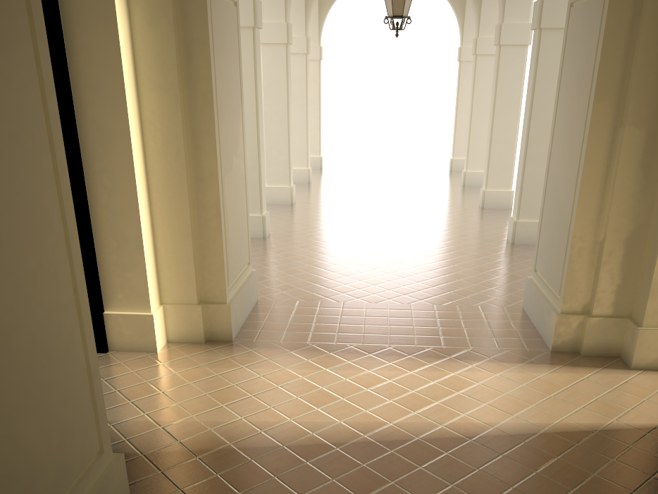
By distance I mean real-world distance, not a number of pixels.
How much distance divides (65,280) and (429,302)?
5.63m

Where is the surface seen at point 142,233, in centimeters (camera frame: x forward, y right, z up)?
(629, -185, 12)

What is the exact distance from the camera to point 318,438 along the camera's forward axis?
15.7ft

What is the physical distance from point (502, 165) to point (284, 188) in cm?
524

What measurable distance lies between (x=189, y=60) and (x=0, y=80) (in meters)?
3.58

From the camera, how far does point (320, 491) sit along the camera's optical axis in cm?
409

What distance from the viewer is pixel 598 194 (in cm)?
621

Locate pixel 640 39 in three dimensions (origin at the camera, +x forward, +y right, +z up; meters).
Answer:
(5.80, 2.76, 1.81)

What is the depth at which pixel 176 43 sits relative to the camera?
6.19 metres

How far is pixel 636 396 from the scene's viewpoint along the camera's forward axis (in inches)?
217

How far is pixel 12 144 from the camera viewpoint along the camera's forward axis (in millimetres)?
2895

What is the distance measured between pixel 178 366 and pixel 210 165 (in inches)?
80.7

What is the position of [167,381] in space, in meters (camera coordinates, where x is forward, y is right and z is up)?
(5.82, -1.55, -1.28)

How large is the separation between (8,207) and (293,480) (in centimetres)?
257

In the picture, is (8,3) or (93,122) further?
(93,122)

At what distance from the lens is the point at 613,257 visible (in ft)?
20.5

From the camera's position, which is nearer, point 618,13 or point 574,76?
point 618,13

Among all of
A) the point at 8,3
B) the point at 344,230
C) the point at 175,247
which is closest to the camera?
the point at 8,3

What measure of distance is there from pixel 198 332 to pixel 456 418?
3068mm

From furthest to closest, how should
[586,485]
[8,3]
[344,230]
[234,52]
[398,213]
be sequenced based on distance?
[398,213] > [344,230] > [234,52] > [586,485] > [8,3]

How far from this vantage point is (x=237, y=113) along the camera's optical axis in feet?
24.1

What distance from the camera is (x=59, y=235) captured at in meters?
3.26

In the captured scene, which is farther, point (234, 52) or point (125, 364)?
point (234, 52)
